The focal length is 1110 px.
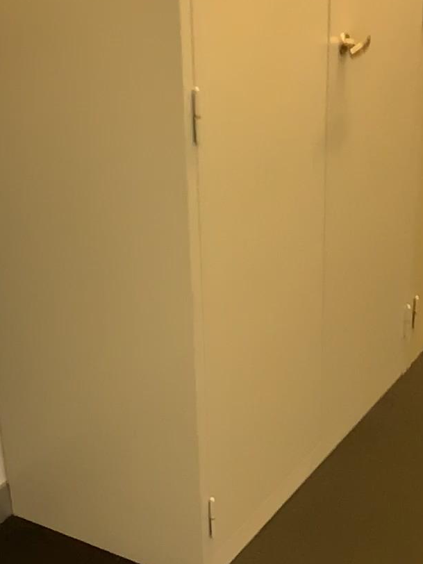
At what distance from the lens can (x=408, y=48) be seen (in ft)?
8.18

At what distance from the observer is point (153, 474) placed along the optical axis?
2112 millimetres

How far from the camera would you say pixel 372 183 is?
247 centimetres

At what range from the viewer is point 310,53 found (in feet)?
6.87

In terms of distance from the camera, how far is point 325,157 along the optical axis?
2.24 meters

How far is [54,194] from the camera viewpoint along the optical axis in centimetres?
198

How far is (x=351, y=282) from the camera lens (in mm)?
2492

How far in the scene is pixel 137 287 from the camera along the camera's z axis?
195 cm

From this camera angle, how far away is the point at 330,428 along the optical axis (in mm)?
2571
